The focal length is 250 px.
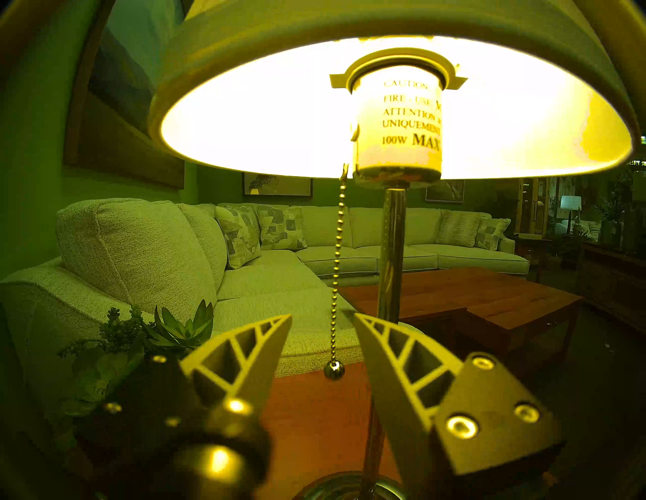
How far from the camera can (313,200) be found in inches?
109.09

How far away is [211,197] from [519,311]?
272.9cm

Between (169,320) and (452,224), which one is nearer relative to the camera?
(169,320)

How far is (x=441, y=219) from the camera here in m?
2.955

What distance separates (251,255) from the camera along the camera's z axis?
1.763 m

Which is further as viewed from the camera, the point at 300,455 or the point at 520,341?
the point at 520,341

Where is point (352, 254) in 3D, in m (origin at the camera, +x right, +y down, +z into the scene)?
(0.279, 0.051, 2.194)

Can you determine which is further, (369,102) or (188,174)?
(188,174)

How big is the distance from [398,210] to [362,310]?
2.141 ft

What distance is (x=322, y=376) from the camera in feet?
1.456

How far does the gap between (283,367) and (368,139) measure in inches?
18.03

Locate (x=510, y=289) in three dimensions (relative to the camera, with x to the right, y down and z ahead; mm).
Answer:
(1157, 252, 1382)

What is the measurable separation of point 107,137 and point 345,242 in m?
2.120

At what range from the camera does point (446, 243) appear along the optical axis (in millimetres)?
2858

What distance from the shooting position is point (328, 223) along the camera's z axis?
2520 millimetres

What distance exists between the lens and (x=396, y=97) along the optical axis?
0.324 ft

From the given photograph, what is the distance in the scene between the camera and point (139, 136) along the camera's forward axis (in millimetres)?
976

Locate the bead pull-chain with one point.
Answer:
(337, 265)

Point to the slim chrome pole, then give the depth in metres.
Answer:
(391, 251), 0.127 metres
